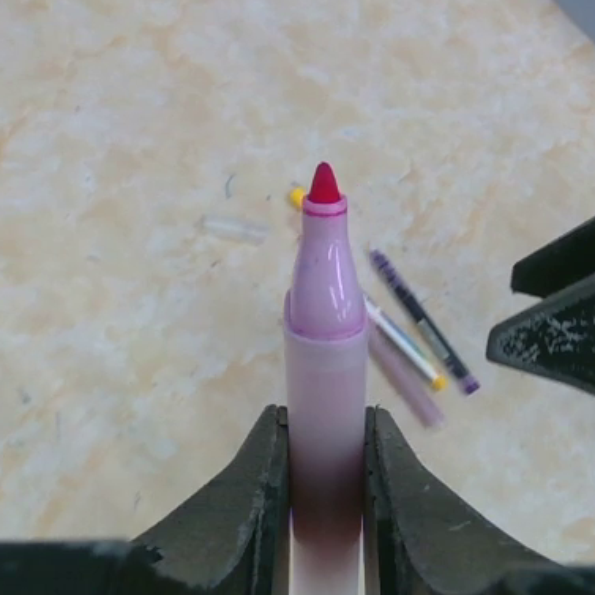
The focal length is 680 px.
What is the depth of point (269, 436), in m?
0.123
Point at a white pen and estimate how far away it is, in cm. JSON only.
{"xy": [385, 325], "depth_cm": 43.8}
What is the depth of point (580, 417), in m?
0.470
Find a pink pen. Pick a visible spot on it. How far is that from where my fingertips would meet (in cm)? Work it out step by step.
Where the fingertips would meet: pixel (329, 426), depth ~ 14.9 cm
Pink pen: pixel (325, 299), depth ~ 10.6 cm
Forward = object depth - fingertip depth = 10.6 - 14.9 = -4.3 cm
Right of the fingertips ~ -0.1 cm
Down from the fingertips ~ -2.5 cm
Total distance = sqrt(forward**2 + right**2 + down**2) = sqrt((-4.3)**2 + (-0.1)**2 + (-2.5)**2) = 5.0 cm
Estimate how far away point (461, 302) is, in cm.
47.6
